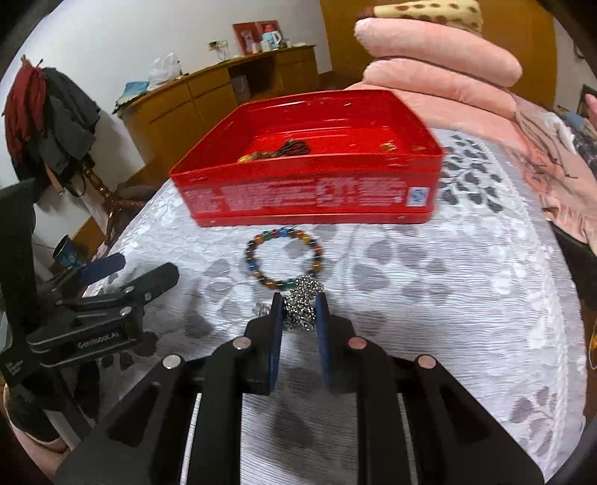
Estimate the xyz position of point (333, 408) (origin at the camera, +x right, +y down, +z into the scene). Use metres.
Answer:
(0.019, 0.095, 0.108)

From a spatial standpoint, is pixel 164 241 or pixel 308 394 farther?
pixel 164 241

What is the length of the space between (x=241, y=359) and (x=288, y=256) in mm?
121

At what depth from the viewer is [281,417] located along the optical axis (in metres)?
0.108

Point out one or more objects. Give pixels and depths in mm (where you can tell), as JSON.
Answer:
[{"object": "coat stand", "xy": [96, 181]}, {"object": "open red tin box", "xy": [306, 194], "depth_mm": 181}, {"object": "multicoloured bead bracelet", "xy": [284, 257]}, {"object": "silver chain", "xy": [303, 302]}]

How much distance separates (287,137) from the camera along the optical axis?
1.136ft

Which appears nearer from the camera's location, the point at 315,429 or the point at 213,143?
the point at 315,429

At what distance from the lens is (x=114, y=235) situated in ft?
3.908

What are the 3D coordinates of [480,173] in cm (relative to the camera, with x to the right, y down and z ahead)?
(23.3, -9.2, 21.6)

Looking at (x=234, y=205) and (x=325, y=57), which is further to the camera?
(x=325, y=57)

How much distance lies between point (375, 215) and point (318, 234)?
0.051 meters

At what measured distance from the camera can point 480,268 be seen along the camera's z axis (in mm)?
143

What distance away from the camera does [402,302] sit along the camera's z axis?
0.143 m

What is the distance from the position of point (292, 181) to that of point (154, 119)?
1.483m

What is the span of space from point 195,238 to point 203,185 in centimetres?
6.2

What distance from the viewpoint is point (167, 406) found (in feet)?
0.141

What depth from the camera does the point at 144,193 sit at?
1.311m

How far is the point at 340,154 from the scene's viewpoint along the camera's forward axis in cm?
15.0
